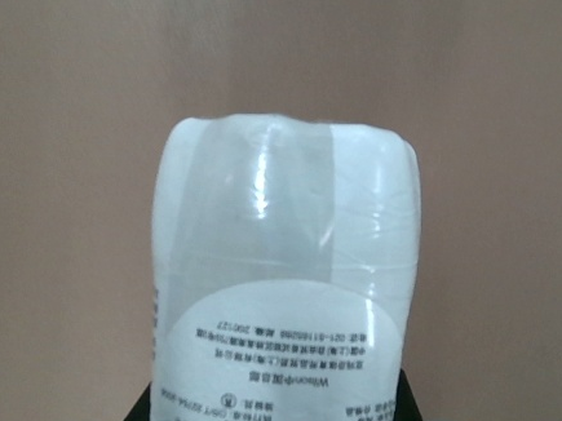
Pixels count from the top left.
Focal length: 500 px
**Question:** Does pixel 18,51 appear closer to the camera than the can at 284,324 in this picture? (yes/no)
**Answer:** no

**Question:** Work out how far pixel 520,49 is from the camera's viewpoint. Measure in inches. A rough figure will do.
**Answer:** around 10 in

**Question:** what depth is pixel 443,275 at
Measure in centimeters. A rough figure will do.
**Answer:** around 29 cm

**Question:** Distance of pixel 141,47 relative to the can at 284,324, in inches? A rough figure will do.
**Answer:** around 8 in

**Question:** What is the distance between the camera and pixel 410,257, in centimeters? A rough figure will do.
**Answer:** around 12 cm

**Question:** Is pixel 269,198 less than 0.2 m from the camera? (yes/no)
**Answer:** yes

